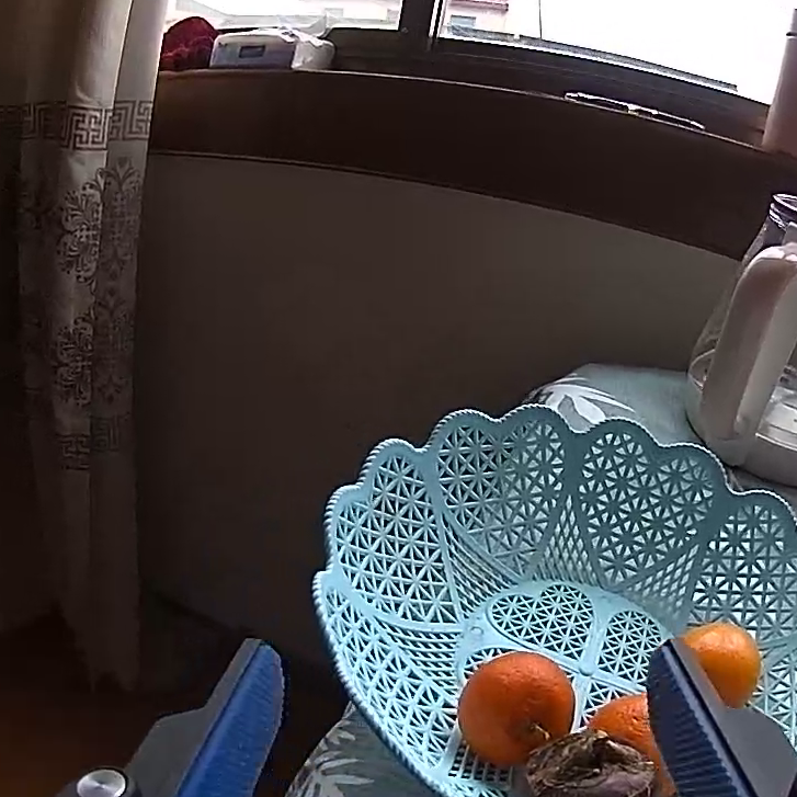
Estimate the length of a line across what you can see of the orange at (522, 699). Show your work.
Physical span ≈ 3.9 cm
Endpoints: (463, 737), (565, 673)
Span in the image = √((565 − 463)² + (737 − 673)²) = 120 px
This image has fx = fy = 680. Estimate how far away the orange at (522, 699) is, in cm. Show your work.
Distance = focal length × physical span / span in the image = 680 × 3.9 / 120 = 22.1 cm
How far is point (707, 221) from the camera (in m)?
0.594
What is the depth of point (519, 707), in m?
0.204
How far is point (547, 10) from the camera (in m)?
0.684
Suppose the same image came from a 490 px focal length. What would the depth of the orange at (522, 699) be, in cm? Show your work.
Distance = focal length × physical span / span in the image = 490 × 3.9 / 120 = 15.9 cm
